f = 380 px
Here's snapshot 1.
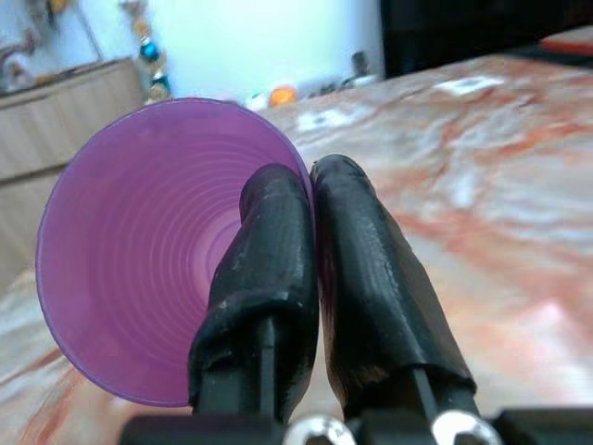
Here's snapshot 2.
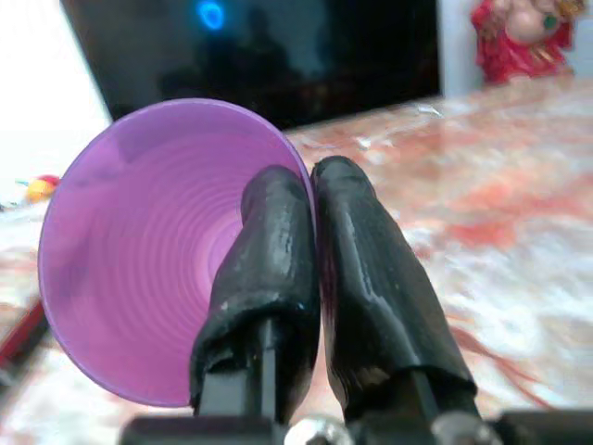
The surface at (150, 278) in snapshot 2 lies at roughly thirteen centimetres from the camera.
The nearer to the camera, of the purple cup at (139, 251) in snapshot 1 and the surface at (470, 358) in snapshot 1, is the purple cup at (139, 251) in snapshot 1.
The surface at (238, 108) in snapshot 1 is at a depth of ten centimetres.
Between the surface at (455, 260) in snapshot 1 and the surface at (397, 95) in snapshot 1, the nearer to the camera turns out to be the surface at (455, 260) in snapshot 1.
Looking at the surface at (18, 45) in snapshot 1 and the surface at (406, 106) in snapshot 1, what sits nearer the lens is the surface at (406, 106) in snapshot 1.
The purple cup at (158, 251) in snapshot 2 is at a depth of thirteen centimetres.
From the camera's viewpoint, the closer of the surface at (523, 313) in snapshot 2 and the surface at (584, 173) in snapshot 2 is the surface at (523, 313) in snapshot 2.
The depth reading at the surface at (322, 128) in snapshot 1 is sixty-nine centimetres.
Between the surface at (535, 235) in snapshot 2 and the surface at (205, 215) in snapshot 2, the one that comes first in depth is the surface at (205, 215) in snapshot 2.
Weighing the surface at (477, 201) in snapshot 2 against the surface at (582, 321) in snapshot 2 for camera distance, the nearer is the surface at (582, 321) in snapshot 2.
